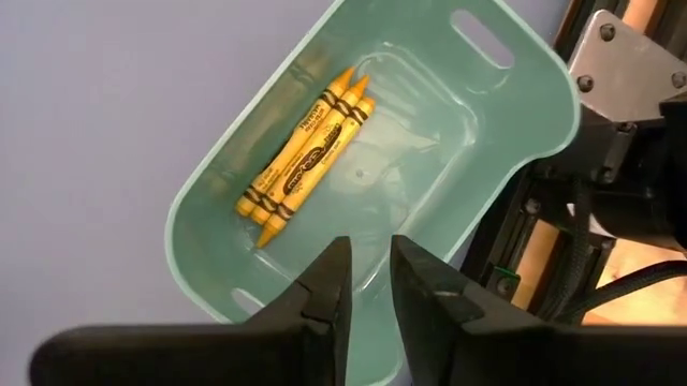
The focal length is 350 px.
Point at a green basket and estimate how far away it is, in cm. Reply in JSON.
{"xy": [473, 116], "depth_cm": 18.5}
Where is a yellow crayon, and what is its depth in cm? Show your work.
Location: (313, 118)
Edge pixels: (239, 212), (352, 68)
Apparent size = sqrt((352 - 239)^2 + (212 - 68)^2) = 183 px
True size: about 9.2 cm
Depth = focal length * true size / apparent size = 350 * 9.2 / 183 = 17.6 cm
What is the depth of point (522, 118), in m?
0.160
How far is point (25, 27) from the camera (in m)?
0.158
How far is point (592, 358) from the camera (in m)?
0.035
